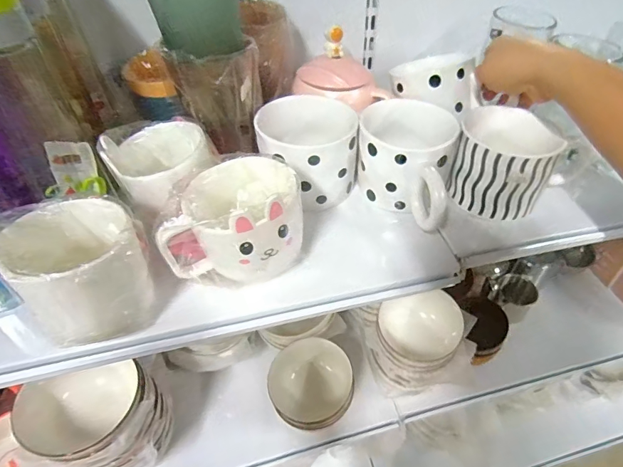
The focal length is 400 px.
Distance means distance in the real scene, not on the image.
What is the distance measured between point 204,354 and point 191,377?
6.8 cm

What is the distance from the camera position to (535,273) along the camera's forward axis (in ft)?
2.46

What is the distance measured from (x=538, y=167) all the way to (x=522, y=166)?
1.8 cm

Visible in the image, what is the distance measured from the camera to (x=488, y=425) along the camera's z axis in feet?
2.84

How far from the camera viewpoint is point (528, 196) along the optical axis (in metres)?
0.37

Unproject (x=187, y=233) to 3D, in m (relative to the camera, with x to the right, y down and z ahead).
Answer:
(-0.089, 0.000, 0.302)

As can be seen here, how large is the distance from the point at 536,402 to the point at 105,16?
1.07 meters

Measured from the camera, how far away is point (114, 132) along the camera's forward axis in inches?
14.12

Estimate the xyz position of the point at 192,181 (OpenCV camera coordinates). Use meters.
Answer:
(-0.090, -0.040, 0.317)

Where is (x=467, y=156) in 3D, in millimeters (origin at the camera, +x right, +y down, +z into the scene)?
(150, -74, 370)

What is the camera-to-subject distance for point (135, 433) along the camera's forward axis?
1.612 feet

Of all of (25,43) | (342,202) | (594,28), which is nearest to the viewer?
(25,43)

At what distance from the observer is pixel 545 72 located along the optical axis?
0.31m

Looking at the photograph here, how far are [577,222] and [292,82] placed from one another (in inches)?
13.54

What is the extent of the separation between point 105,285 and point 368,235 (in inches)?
8.87

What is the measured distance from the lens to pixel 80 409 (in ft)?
1.71

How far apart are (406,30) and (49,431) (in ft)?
2.09

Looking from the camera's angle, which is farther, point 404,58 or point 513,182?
point 404,58

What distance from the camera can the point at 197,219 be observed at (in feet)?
0.95

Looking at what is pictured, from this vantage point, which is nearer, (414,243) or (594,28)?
(414,243)

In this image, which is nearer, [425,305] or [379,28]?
[379,28]

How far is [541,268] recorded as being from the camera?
747 mm

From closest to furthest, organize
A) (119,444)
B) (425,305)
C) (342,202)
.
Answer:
(342,202), (119,444), (425,305)
